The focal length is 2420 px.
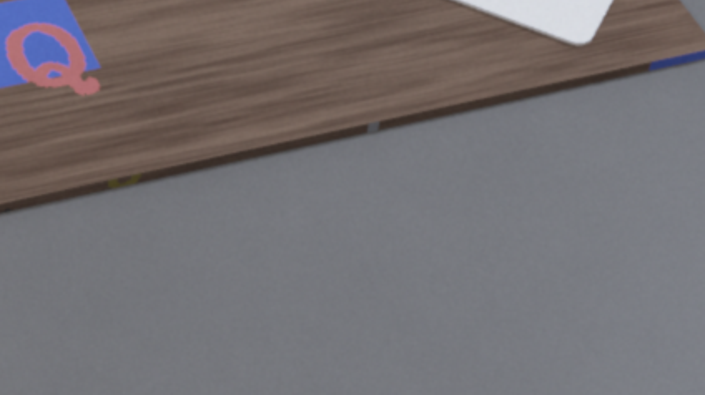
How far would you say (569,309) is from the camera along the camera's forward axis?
430 mm

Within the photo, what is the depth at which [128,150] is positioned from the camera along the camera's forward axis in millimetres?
440

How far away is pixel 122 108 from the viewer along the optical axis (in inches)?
17.61

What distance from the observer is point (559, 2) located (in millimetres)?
485
